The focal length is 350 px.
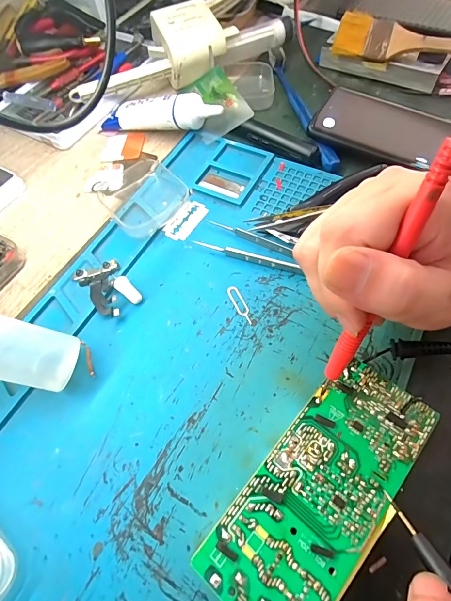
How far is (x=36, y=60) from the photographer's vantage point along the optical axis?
0.381 metres

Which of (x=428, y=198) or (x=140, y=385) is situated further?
(x=140, y=385)

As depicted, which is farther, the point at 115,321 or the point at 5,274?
the point at 5,274

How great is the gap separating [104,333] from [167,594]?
15.3cm

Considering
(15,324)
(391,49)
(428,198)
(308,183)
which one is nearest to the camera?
(428,198)

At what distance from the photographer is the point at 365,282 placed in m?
0.126

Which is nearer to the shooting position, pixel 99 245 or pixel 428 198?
pixel 428 198

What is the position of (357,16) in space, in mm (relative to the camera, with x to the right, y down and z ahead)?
(137, -295, 360)

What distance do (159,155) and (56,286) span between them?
164 mm

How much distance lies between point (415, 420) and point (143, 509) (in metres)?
0.154

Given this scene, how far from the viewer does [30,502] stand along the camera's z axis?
0.638 feet

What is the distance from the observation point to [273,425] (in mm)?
207

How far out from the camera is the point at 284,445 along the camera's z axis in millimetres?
181

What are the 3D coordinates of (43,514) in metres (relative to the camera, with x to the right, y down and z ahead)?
(-0.100, 0.118, 0.192)

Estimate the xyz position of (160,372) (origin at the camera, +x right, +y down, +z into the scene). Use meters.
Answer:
(-0.043, 0.048, 0.228)

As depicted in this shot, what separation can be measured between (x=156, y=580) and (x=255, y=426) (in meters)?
0.090

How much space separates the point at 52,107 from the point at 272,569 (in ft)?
1.415

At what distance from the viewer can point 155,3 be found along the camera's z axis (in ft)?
1.530

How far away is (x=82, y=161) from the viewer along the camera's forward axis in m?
0.341

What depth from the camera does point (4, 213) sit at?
30.9 centimetres

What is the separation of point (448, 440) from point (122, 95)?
0.423 m

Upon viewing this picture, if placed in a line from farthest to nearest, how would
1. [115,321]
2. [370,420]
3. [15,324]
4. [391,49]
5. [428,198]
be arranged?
[391,49]
[115,321]
[15,324]
[370,420]
[428,198]

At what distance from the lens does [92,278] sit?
0.261 meters
